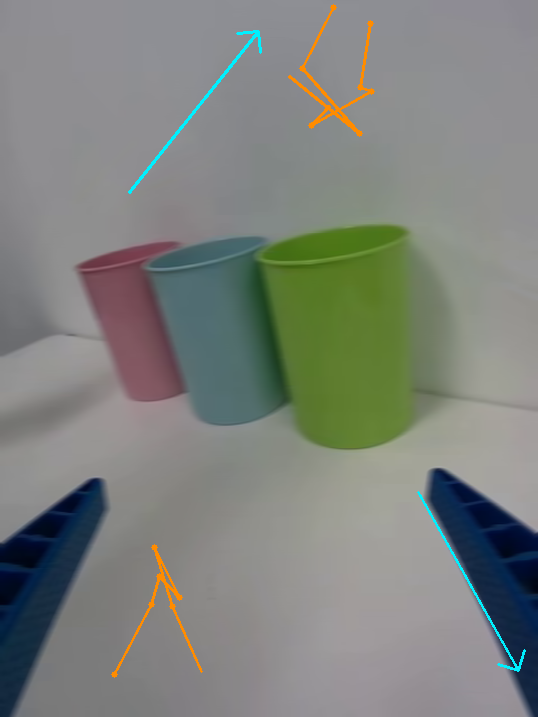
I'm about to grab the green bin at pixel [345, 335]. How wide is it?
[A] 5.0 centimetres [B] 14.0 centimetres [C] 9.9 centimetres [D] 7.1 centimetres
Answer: B
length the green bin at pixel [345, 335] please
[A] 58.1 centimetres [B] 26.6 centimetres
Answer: B
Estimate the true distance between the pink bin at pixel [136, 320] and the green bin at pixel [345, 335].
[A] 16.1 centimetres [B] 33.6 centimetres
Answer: B
